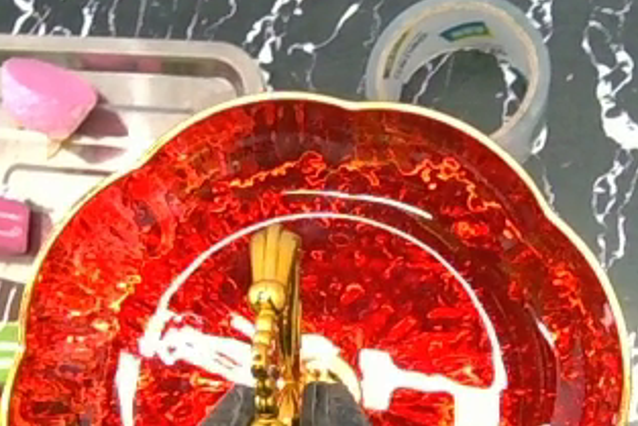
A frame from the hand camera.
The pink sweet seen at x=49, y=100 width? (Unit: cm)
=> Around 5.0 cm, I'd say.
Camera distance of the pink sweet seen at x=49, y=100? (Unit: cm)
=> Around 47.2 cm.
